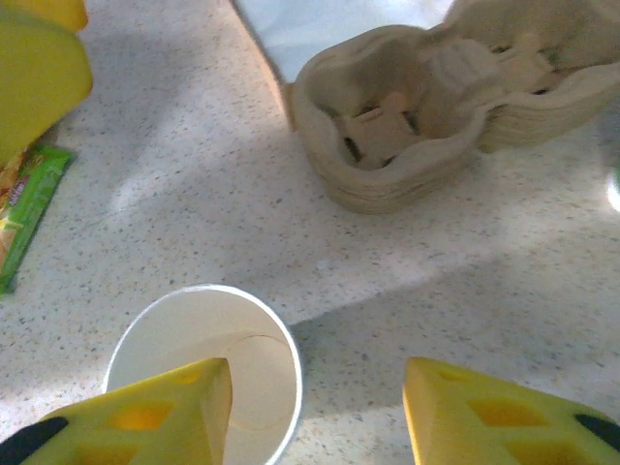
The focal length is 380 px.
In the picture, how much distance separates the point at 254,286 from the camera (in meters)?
0.285

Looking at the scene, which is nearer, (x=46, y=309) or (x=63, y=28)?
(x=63, y=28)

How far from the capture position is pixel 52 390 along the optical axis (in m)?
0.270

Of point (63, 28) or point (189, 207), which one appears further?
point (189, 207)

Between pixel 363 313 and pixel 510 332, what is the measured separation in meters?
0.099

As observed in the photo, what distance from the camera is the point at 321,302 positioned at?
27.6 cm

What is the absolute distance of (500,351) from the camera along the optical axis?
0.828ft

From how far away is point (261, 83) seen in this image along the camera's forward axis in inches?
13.79

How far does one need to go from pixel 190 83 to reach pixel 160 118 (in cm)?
4.5

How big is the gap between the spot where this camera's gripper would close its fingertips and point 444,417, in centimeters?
3.5

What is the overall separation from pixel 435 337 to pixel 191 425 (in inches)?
8.77

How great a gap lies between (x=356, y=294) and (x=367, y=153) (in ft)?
0.331

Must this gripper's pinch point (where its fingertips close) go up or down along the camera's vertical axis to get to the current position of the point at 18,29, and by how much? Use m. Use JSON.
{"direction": "up", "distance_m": 0.079}

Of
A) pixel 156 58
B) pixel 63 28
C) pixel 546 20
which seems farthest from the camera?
pixel 156 58

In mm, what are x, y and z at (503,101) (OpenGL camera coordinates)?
(112, 79, -219)

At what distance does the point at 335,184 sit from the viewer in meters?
0.227

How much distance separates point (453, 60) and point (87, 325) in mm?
317

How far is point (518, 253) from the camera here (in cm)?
27.3

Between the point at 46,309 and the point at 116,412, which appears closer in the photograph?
the point at 116,412

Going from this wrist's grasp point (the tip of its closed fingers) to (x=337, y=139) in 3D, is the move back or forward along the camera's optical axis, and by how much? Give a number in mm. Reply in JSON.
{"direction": "forward", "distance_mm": 135}

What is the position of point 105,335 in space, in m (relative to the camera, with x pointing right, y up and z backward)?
(-0.154, -0.074, -0.281)

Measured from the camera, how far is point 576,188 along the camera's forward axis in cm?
28.5

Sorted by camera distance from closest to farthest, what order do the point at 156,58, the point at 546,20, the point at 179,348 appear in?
the point at 179,348
the point at 546,20
the point at 156,58

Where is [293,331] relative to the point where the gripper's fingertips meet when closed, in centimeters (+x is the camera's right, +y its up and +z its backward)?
(-1.4, -3.3, -17.8)

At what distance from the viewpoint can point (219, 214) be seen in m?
0.309

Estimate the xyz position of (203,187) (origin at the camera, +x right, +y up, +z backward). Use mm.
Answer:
(-90, 41, -319)

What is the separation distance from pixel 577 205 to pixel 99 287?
0.371 m
